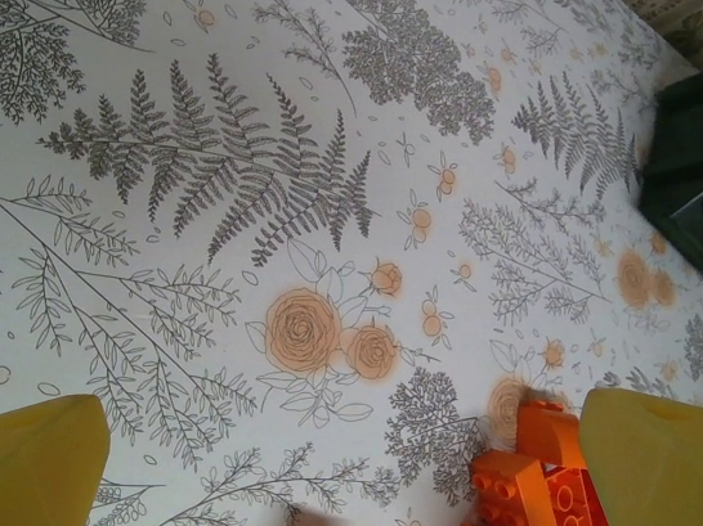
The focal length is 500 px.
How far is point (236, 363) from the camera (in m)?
0.221
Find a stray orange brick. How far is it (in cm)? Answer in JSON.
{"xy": [507, 480], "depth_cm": 25.3}
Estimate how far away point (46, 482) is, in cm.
7.6
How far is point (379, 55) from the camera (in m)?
0.300
